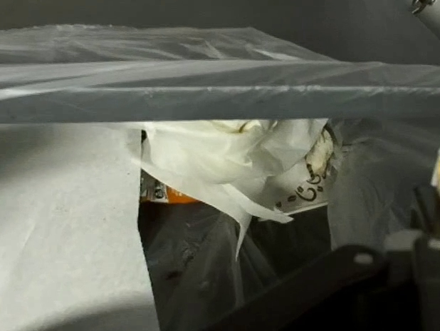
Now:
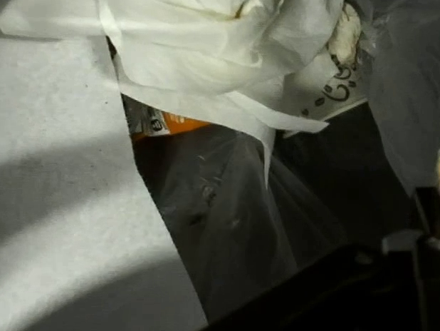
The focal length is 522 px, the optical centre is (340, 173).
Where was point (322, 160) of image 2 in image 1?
[286, 244]
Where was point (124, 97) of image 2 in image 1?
[142, 171]
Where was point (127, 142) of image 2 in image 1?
[135, 204]
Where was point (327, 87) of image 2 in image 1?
[300, 188]
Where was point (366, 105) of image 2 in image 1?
[326, 209]
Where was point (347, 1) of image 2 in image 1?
[326, 128]
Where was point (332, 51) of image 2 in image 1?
[308, 162]
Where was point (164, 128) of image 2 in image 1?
[164, 197]
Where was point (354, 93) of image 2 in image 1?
[320, 196]
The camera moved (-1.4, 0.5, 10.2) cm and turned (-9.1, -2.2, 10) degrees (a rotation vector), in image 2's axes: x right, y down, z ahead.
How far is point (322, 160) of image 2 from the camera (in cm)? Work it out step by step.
In image 1: (286, 244)
Lens distortion: small
Without the rotation = (286, 244) rotated by (9.1, 2.2, -10) degrees = (312, 167)
Disparity in x = 312 − 322 = -10 px
Pixels from centre = 312 − 340 = -28 px
Depth = (focal length × move right − pixels from centre × move ahead) ÷ disparity = (522 × (-1.4) − (-28) × 10.2) ÷ (-10) = (-730.8 − (-285.6)) ÷ (-10) = -445.2 ÷ (-10) = 44.5 cm
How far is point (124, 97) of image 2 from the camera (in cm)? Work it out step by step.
In image 1: (142, 171)
Lens distortion: small
Without the rotation = (142, 171) rotated by (9.1, 2.2, -10) degrees = (158, 121)
Disparity in x = 158 − 124 = 34 px
Pixels from centre = 158 − 340 = -182 px
Depth = (focal length × move right − pixels from centre × move ahead) ÷ disparity = (522 × (-1.4) − (-182) × 10.2) ÷ 34 = (-730.8 − (-1856.4)) ÷ 34 = 1125.6 ÷ 34 = 33.1 cm
